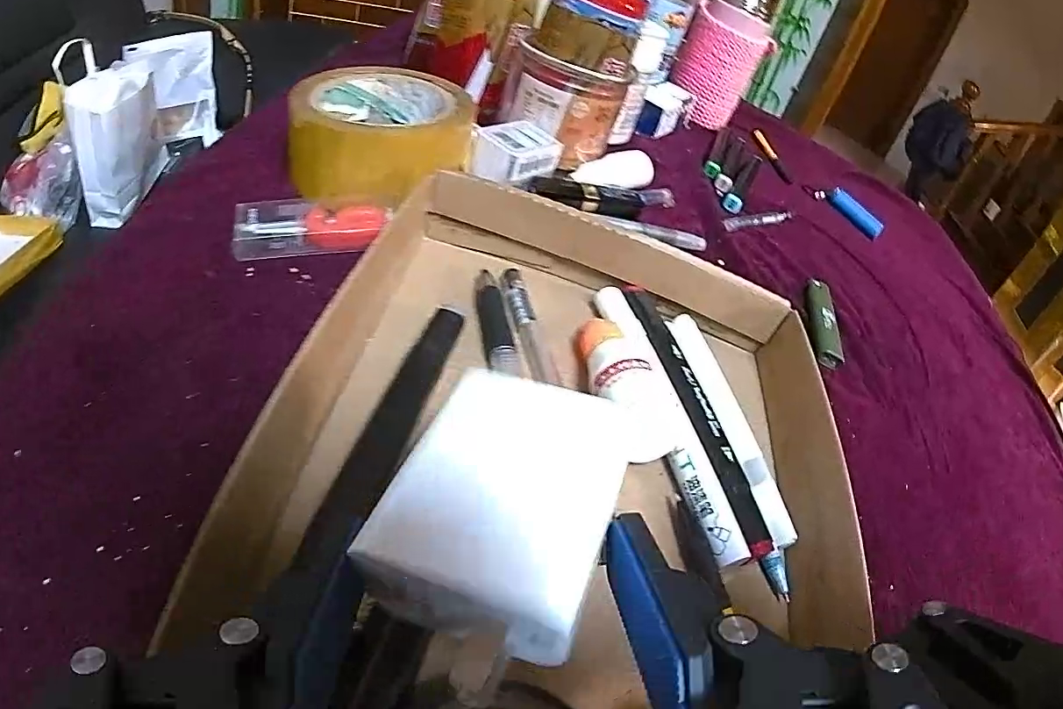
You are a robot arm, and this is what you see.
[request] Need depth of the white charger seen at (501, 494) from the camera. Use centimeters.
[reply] About 10.4 cm.
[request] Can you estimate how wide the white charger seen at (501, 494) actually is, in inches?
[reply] About 1.7 in.
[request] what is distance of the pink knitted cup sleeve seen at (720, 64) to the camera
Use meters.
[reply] About 0.433 m.
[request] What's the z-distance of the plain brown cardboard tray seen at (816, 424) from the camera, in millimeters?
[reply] About 208 mm.
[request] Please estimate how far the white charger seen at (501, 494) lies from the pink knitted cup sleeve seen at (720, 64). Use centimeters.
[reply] About 52.4 cm.
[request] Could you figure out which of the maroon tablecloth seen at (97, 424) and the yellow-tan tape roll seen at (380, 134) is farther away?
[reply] The yellow-tan tape roll.
